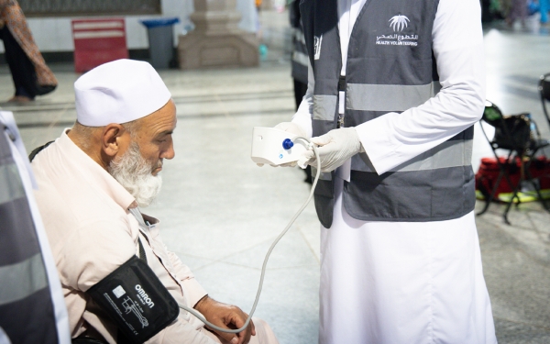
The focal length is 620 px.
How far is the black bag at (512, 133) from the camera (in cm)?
437.5
